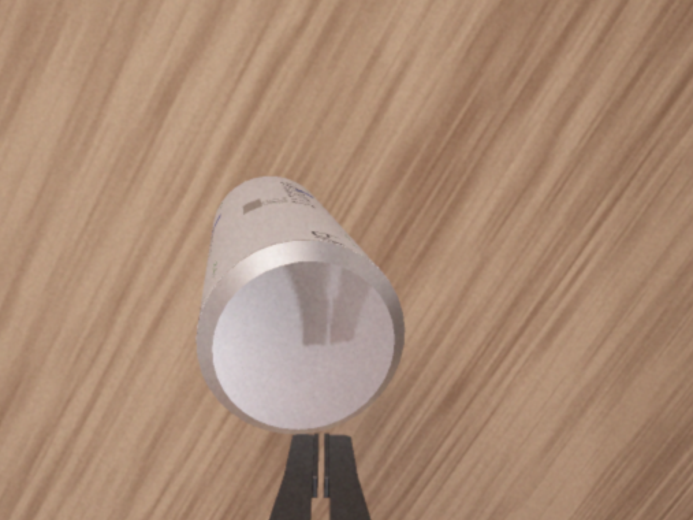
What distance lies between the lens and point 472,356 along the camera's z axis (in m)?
0.301

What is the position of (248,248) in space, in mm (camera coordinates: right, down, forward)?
(-24, -3, 136)

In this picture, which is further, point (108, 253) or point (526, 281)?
point (526, 281)

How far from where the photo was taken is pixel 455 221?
0.911ft

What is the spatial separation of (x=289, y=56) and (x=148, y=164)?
7.8 cm

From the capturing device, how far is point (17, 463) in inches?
10.46

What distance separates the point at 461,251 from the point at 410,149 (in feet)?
0.191

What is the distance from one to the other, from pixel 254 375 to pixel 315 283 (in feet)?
0.090

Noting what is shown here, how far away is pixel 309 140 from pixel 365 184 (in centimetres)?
3.4

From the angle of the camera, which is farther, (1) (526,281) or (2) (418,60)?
(1) (526,281)

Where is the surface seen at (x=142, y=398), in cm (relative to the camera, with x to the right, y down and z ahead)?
(-10.3, 7.0, 27.0)

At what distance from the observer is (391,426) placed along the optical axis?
11.92 inches

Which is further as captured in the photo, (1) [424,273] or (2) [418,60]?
(1) [424,273]

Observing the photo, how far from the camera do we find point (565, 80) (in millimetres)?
270

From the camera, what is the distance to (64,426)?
26.6 centimetres

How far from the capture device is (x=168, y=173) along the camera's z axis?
0.245m

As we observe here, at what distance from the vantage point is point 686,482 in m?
0.357
